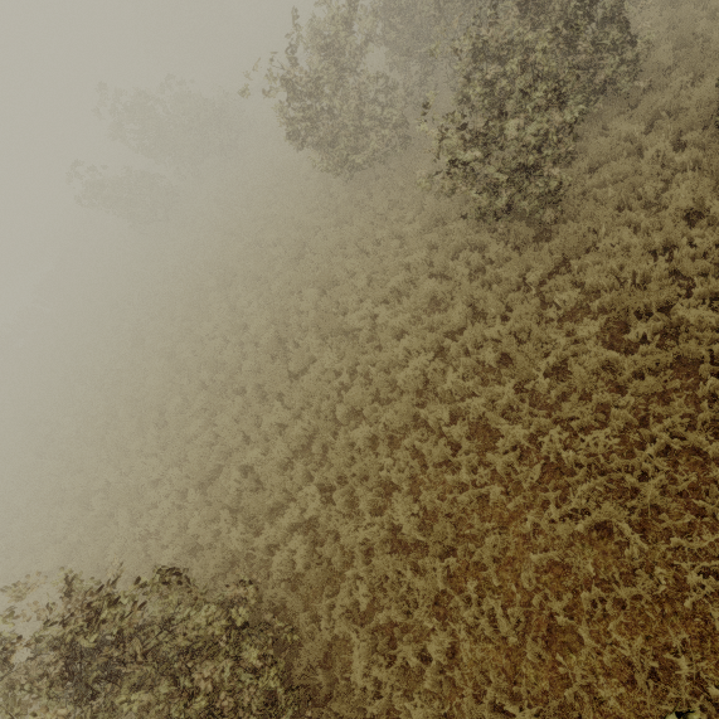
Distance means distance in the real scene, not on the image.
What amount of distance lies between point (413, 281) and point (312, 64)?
21.7ft

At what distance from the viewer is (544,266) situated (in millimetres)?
8874

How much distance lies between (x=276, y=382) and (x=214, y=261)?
10516mm

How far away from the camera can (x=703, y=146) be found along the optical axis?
866 cm

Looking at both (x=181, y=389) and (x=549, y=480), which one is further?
(x=181, y=389)

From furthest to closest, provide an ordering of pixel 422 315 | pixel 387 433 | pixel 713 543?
pixel 422 315 > pixel 387 433 > pixel 713 543

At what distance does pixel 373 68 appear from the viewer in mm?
22011

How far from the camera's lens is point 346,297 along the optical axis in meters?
12.1

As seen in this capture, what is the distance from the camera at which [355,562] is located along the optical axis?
772cm

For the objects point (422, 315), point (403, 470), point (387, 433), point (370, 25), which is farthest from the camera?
point (370, 25)

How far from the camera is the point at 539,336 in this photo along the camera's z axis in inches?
322

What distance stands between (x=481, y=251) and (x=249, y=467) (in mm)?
8516

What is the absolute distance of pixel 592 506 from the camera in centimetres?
607

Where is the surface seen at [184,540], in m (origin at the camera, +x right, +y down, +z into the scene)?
(-4.43, 4.59, 10.24)

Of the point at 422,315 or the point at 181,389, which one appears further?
the point at 181,389

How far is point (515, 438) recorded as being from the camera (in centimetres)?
720

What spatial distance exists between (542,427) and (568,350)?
5.27 feet

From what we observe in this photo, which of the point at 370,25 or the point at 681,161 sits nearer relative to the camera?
the point at 681,161

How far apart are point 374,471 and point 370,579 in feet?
6.57

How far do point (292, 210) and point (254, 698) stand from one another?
52.8ft

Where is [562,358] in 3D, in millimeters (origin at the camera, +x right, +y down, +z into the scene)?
(3969, -28, 7863)

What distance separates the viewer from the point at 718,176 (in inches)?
310
